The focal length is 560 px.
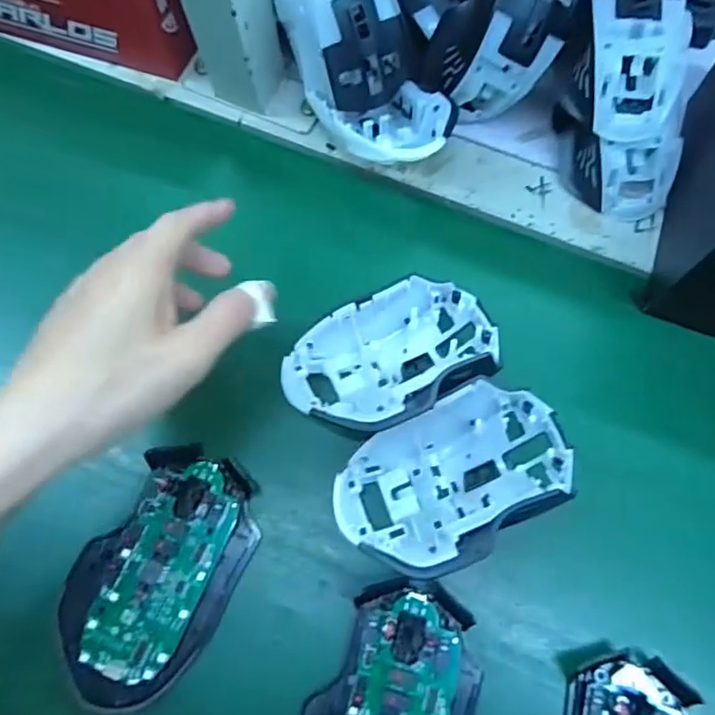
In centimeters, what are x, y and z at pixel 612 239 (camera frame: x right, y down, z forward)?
(16.4, -7.6, 34.3)

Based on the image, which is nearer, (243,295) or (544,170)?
(243,295)

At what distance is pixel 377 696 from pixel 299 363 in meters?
0.158

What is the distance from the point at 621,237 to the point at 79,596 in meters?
0.363

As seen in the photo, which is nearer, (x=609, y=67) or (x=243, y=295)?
(x=243, y=295)

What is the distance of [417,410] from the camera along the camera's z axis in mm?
271

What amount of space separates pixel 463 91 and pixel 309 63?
0.312ft

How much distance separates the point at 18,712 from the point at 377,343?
0.787 feet

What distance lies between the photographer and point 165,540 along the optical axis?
286mm

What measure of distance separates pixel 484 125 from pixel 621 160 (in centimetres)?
9.8

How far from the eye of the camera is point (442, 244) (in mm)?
352

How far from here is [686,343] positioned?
13.30 inches

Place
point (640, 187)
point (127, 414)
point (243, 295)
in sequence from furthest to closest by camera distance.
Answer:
point (640, 187) > point (243, 295) > point (127, 414)

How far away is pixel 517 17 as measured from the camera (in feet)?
0.976

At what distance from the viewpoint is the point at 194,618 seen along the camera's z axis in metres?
0.282

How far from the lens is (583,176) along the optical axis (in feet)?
1.118

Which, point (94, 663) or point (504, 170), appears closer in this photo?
point (94, 663)

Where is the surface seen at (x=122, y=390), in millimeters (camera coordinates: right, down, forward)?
(-87, 12, 215)

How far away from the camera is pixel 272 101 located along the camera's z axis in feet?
1.231

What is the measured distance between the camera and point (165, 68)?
1.253ft

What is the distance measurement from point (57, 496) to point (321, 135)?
0.265 metres

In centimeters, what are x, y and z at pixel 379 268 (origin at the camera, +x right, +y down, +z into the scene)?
(1.5, -5.7, 35.0)

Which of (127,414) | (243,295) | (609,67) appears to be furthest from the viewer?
(609,67)
